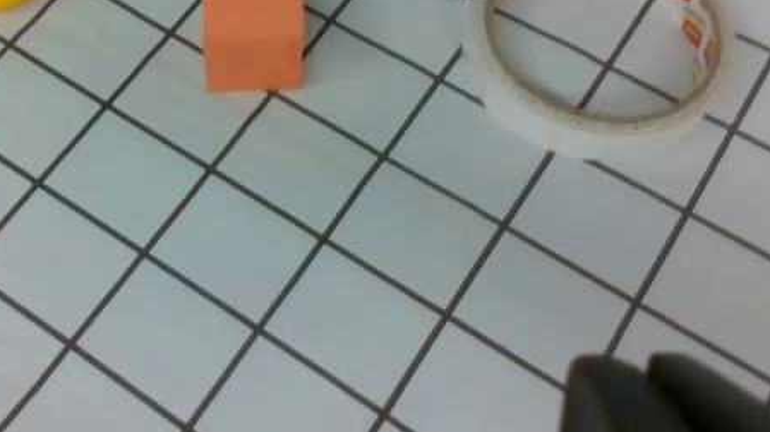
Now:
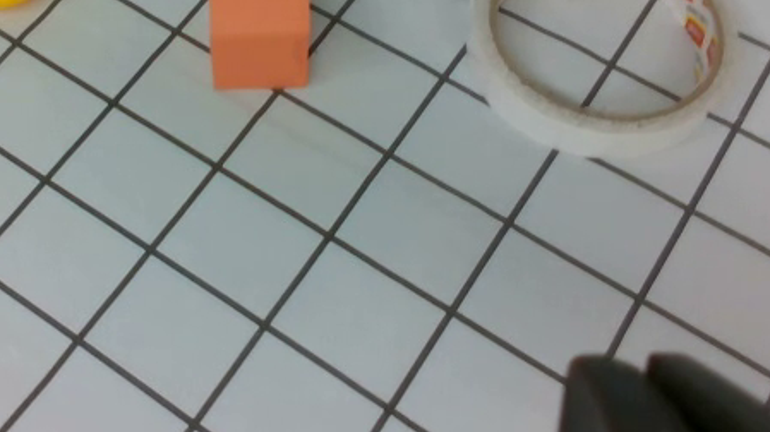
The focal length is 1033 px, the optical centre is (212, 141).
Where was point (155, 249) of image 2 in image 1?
[148, 252]
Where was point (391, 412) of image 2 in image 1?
[386, 417]
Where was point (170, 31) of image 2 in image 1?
[164, 33]
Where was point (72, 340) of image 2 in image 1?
[65, 344]
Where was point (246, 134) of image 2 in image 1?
[240, 136]
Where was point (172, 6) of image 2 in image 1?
[166, 7]
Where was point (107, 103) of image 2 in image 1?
[100, 105]
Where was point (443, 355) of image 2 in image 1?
[437, 360]
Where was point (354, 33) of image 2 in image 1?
[349, 34]
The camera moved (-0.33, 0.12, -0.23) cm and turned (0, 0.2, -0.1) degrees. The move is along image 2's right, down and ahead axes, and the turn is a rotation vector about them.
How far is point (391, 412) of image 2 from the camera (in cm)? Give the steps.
Match in image 1: (386, 417)
Lens distortion: small
With the camera's turn undone = (386, 417) rotated by (0, -0.2, 0.1) degrees = (382, 417)
Disparity in x = 382 - 391 = -9 px, too small to triangulate
Depth: about 33.5 cm
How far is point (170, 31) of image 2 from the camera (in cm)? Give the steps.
Match in image 1: (164, 33)
Lens distortion: small
With the camera's turn undone = (164, 33) rotated by (0, -0.2, 0.1) degrees = (161, 33)
Disparity in x = 161 - 170 = -9 px, too small to triangulate
Depth: about 41.1 cm
